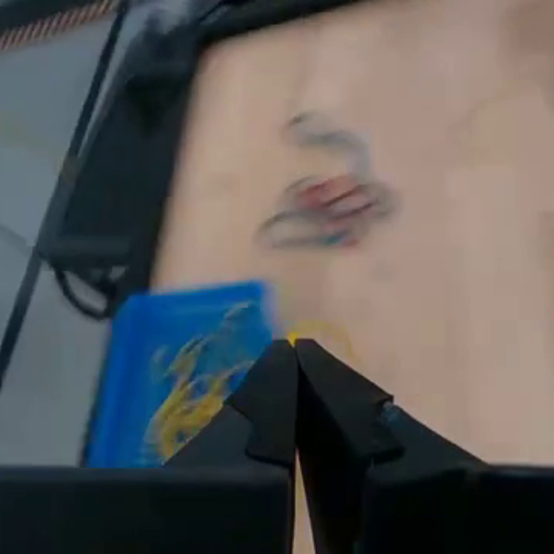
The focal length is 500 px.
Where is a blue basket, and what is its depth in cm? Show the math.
Pixel: (160, 320)
Edge pixels: (90, 439), (233, 285)
Apparent size = √((233 − 90)² + (439 − 285)²) = 210 px
Actual size ≈ 14.2 cm
Distance = focal length × actual size / apparent size = 500 × 14.2 / 210 = 33.8 cm
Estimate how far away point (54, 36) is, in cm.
256.9
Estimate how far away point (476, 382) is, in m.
0.305
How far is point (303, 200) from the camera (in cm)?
42.0
